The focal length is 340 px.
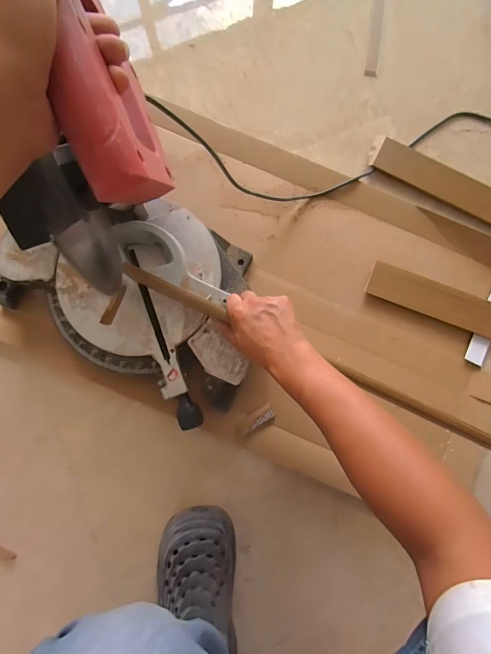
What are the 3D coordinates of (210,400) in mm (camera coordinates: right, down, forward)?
(-59, 125, 589)

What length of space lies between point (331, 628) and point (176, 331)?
0.55 m

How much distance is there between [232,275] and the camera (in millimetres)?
571

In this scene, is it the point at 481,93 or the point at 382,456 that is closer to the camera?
the point at 382,456

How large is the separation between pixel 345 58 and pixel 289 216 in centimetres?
35.1

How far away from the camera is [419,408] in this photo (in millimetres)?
460

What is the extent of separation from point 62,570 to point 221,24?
1.04 meters

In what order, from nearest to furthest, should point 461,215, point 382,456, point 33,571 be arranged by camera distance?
point 382,456
point 33,571
point 461,215

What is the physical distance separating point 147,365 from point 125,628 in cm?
36.2

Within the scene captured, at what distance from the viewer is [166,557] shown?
0.54 meters

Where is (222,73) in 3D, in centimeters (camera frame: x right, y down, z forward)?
(-4.4, -49.9, 66.3)

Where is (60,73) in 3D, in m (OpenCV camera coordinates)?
(-0.098, -0.135, 0.180)

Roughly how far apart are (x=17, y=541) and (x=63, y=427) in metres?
0.19

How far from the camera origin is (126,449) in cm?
59.3

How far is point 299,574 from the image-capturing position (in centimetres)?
59.4

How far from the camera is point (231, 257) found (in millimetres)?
611

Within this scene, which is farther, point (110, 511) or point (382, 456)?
point (110, 511)

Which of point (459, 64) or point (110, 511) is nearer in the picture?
point (110, 511)

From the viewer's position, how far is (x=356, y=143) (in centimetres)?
64.5

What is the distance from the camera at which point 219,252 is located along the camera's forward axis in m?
0.57

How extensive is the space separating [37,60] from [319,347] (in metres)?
0.54

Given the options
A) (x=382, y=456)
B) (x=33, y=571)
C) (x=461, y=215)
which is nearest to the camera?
(x=382, y=456)

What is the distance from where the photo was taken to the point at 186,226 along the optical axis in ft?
1.80
